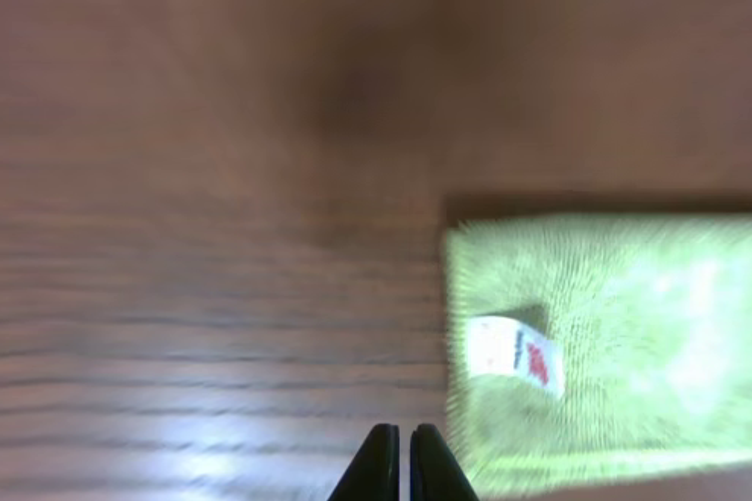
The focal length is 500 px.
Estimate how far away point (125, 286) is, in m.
0.169
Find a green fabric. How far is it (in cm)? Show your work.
Pixel: (713, 311)
Edge pixels: (664, 216), (669, 474)
Size in pixels = √((669 - 664)² + (474 - 216)²) = 258 px
Actual size ≈ 11.2 cm
Depth = focal length · actual size / size in pixels = 500 · 11.2 / 258 = 21.7 cm
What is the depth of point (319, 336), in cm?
18.2
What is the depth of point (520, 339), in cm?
19.1
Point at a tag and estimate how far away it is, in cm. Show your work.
Pixel: (508, 349)
Edge pixels: (466, 339), (562, 365)
Size in pixels = √((562 - 466)² + (365 - 339)²) = 99 px
Actual size ≈ 4.0 cm
Depth = focal length · actual size / size in pixels = 500 · 4.0 / 99 = 20.2 cm
